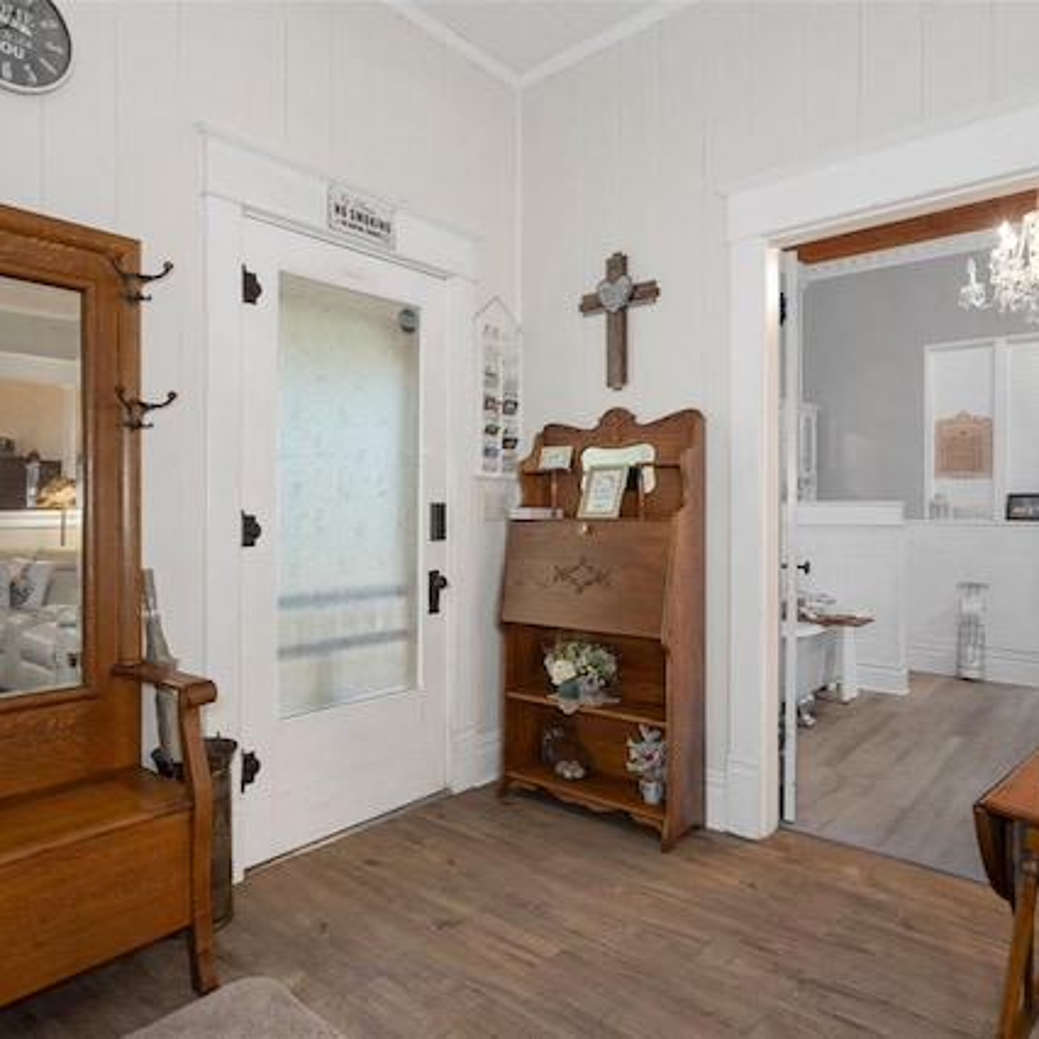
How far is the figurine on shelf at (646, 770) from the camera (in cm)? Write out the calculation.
Opposite edges: (646, 725), (646, 804)
True size ≈ 29.9 cm
Size in pixels = 804 - 725 = 79 px
Focal length ≈ 800 px
Distance from the camera = focal length × true size / size in pixels = 800 × 29.9 / 79 = 302.8 cm
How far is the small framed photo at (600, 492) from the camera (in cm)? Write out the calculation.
Opposite edges: (603, 465), (603, 519)
True size ≈ 21.3 cm
Size in pixels = 519 - 465 = 54 px
Distance from the camera = focal length × true size / size in pixels = 800 × 21.3 / 54 = 315.6 cm
